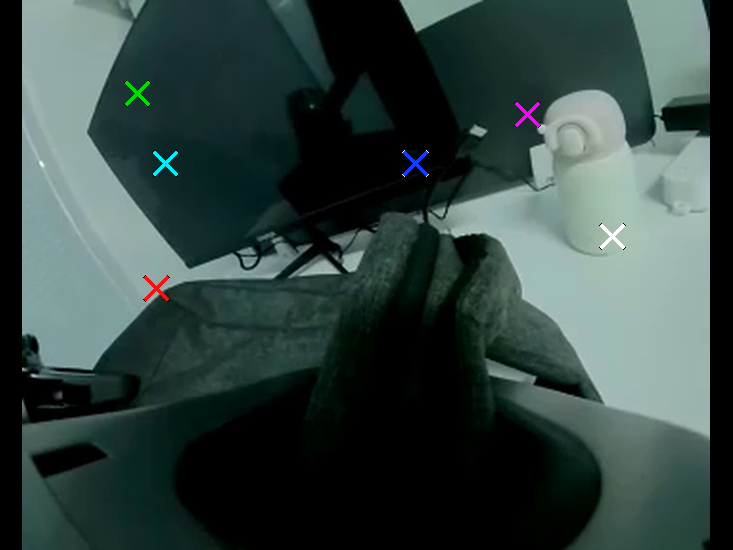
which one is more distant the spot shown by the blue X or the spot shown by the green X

The spot shown by the green X.

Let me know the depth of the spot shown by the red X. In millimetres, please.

710 mm.

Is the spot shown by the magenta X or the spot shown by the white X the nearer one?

The spot shown by the white X.

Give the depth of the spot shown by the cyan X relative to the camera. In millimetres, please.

393 mm.

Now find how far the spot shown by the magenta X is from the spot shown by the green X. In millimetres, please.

541 mm.

